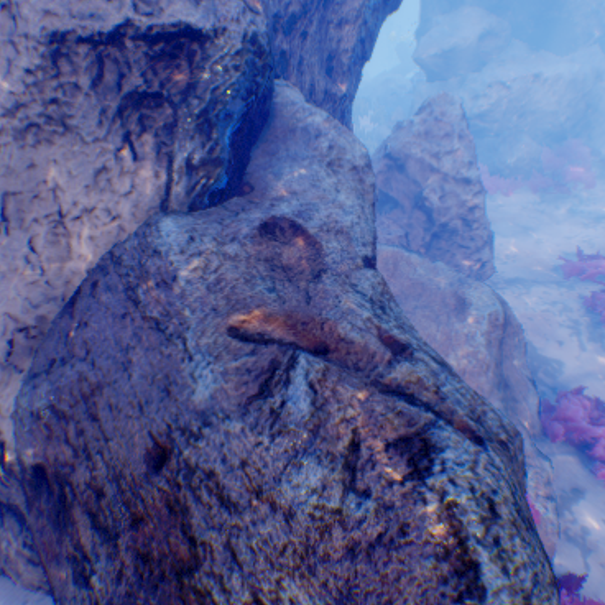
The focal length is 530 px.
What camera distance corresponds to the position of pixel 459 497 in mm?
2478

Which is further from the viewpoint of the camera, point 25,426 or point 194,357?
point 25,426

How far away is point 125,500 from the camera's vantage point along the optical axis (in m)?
3.16

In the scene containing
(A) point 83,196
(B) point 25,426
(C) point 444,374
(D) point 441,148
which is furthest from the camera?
(D) point 441,148

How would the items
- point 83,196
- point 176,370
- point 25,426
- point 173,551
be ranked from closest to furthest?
1. point 173,551
2. point 176,370
3. point 25,426
4. point 83,196

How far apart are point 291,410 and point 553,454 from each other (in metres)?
5.97

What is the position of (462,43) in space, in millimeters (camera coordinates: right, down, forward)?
(5829, -9402, 18284)

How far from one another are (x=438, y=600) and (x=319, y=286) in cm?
237

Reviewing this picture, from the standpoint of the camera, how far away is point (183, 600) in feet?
8.94

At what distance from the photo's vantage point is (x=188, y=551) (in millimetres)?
2769

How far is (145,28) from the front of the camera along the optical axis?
415 centimetres

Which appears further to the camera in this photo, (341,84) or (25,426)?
(341,84)

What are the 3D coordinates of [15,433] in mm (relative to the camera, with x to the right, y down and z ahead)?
(-2077, 939, 4012)

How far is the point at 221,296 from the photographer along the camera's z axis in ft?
12.5

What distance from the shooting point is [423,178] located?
10.6m

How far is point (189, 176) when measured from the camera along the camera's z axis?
4536mm

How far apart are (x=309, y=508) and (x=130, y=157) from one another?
3203mm

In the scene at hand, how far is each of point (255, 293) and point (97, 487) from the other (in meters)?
1.62

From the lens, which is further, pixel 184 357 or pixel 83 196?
pixel 83 196

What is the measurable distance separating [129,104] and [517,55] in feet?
60.8

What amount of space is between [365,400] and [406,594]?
0.94 meters

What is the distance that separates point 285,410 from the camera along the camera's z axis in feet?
9.50

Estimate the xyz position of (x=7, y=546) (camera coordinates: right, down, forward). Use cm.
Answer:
(-237, 196, 450)
